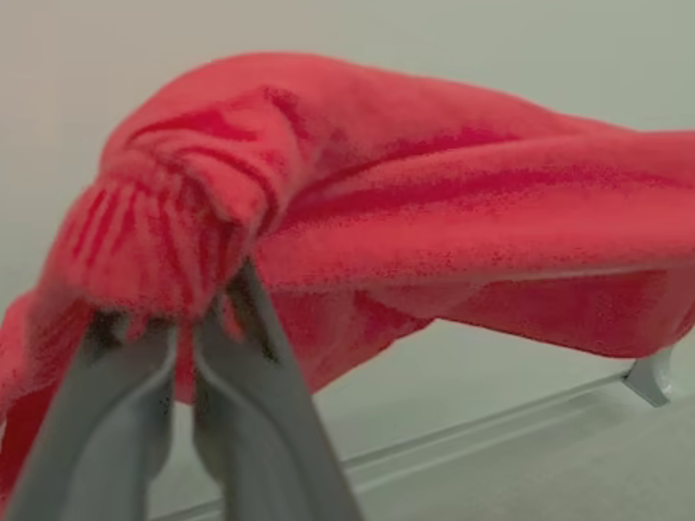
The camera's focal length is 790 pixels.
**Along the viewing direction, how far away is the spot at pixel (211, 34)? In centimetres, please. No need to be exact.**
Estimated at 42 cm.

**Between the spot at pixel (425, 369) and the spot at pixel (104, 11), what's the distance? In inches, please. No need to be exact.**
About 20 in.

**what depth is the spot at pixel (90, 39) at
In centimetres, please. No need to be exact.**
That's 38 cm.

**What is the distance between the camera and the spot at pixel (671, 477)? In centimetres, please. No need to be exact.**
I'd say 49 cm.

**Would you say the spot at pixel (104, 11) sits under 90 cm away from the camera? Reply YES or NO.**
YES

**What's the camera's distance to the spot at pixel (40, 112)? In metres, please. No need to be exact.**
Estimated at 0.38 m.

